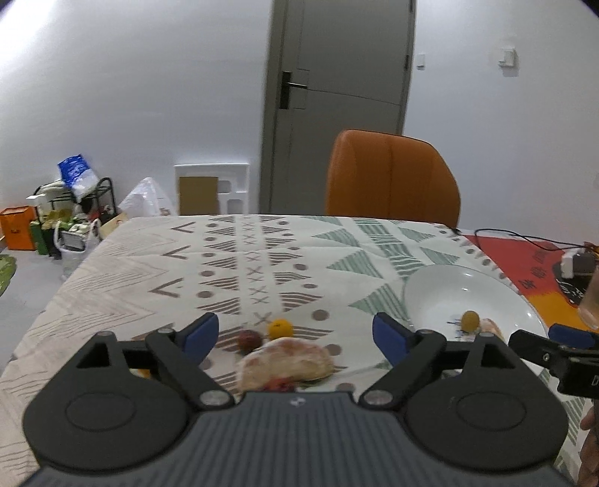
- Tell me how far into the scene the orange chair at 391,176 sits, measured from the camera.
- 0.816 m
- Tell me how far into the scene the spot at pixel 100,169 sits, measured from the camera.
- 1.479 m
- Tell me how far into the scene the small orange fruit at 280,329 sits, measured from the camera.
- 0.264 m
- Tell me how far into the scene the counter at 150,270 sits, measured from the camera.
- 0.348 m
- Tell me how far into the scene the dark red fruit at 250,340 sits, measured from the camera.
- 0.247 m
